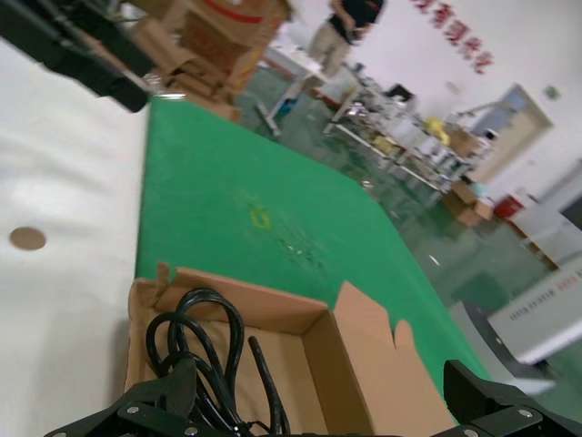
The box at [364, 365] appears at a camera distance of thirty-seven centimetres.
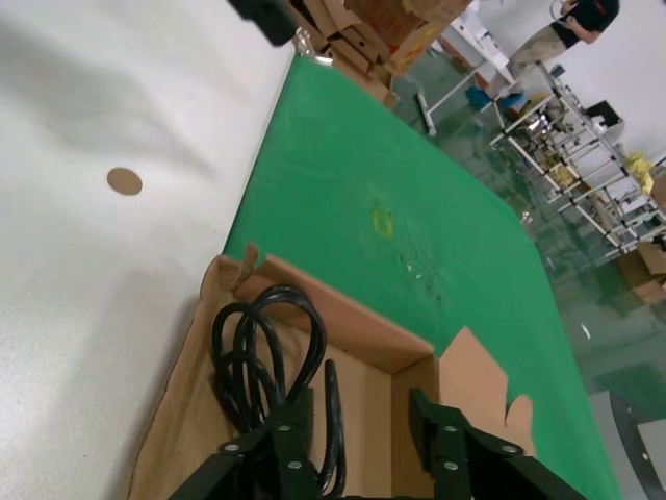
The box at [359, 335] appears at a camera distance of thirty-four centimetres.
